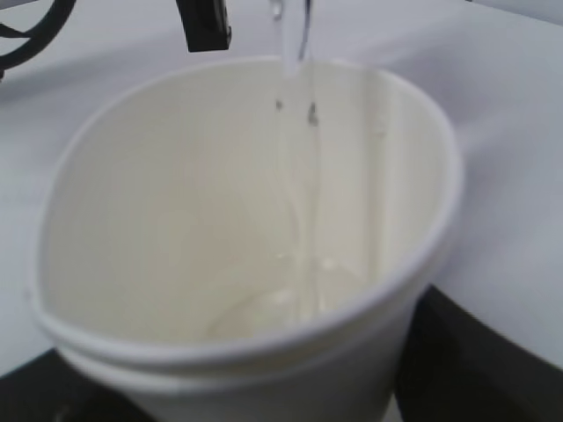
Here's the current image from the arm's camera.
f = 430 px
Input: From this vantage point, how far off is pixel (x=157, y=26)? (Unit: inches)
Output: about 18.4 inches
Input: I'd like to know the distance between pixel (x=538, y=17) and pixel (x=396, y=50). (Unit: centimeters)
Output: about 13.6 centimeters
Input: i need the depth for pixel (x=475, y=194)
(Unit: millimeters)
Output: about 209 millimeters
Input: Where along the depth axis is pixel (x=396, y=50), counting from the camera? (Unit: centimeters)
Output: about 34.9 centimeters
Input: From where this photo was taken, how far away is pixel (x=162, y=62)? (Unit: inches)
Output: about 15.3 inches
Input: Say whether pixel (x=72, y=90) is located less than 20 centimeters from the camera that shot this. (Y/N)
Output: N
